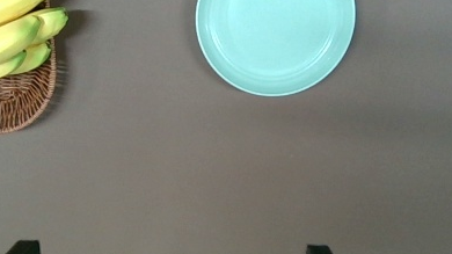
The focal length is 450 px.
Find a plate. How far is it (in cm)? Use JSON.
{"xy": [276, 1], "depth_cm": 57.9}
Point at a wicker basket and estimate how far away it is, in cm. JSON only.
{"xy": [4, 106], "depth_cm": 63.6}
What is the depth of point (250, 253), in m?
0.692
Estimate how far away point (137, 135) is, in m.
0.648
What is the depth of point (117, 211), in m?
0.686
